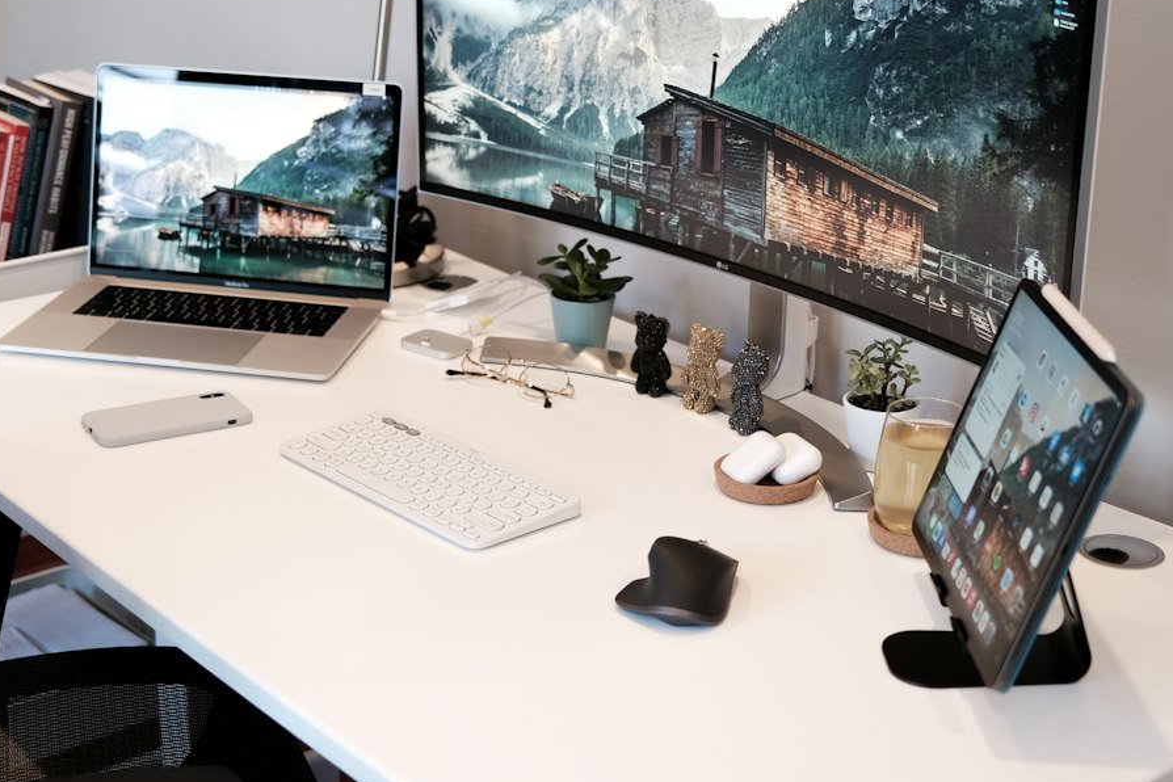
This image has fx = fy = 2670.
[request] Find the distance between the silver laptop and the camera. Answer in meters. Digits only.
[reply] 2.85
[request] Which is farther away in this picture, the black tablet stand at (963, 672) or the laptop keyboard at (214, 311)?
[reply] laptop keyboard
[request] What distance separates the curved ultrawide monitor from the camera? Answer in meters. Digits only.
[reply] 2.51
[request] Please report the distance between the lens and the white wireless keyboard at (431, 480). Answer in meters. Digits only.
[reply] 2.42
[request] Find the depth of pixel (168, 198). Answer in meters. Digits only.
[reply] 2.87
